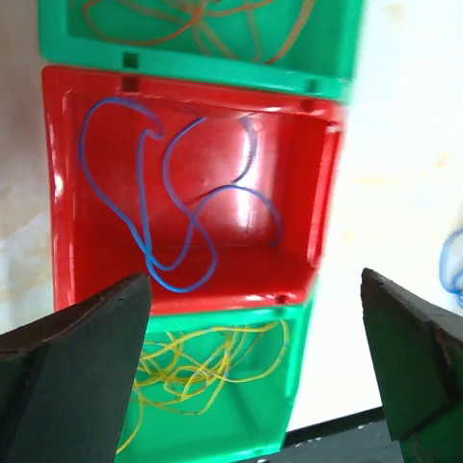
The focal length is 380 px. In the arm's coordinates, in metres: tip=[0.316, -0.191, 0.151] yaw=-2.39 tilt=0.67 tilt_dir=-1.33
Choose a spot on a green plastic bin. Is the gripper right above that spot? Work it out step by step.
Green plastic bin: at (335, 18)
Where the gripper would land: (186, 208)
Offset right in the picture ≈ 0.089 m
Offset up in the picture ≈ 0.119 m
Picture right, in the arm's axes = (cos(yaw), sin(yaw)) = (cos(-2.39), sin(-2.39)) = (-0.731, -0.683)
Picture up, in the arm's axes = (-sin(yaw), cos(yaw)) = (0.683, -0.731)
Move = offset right * picture right + offset up * picture up = 0.089 * (-0.731, -0.683) + 0.119 * (0.683, -0.731) = (0.016, -0.148) m
Goal = tip + move = (0.316, -0.191) + (0.016, -0.148) = (0.332, -0.339) m
Length of the move = sqrt(0.016^2 + (-0.148)^2) = 0.149 m
Lined up (within 0.02 m)? 0.149 >= 0.02, so no
